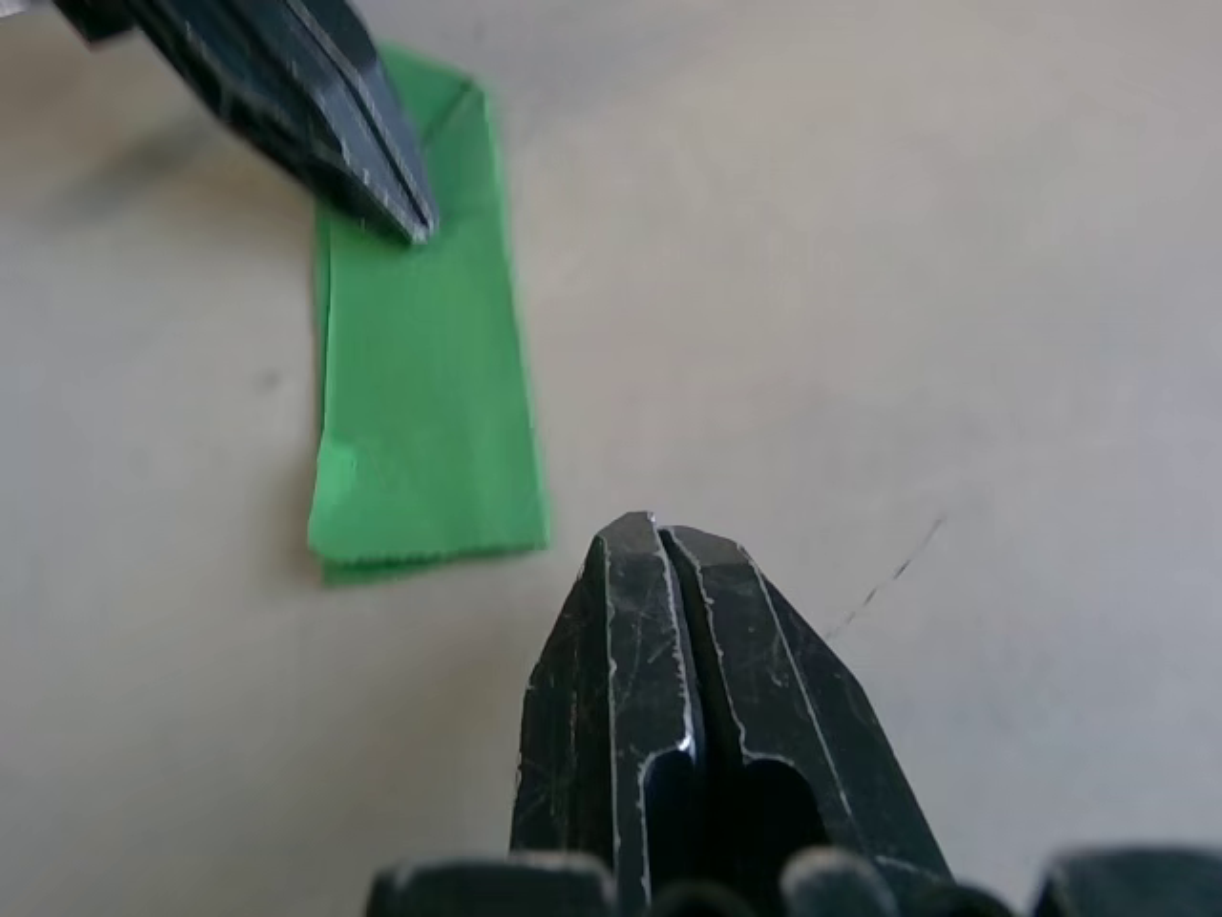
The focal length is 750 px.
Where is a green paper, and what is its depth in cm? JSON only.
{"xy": [430, 478], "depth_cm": 11.9}
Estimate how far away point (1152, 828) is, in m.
0.087
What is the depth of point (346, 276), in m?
0.137
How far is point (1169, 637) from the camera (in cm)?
9.8
